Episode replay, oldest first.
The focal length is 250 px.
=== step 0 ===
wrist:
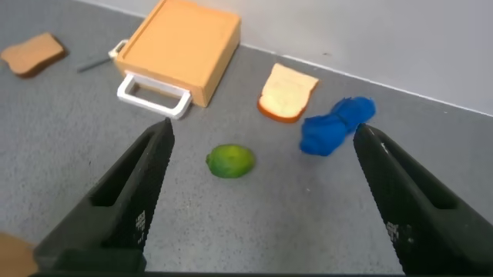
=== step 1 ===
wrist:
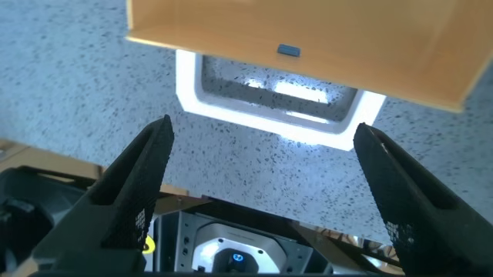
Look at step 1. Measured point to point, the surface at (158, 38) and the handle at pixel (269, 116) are 0.094 meters apart.
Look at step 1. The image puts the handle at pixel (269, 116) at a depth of 0.194 meters.
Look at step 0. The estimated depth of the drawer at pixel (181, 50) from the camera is 0.514 meters.
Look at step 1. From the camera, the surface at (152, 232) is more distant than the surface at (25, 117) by 0.088 meters.
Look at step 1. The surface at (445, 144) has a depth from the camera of 0.204 meters.
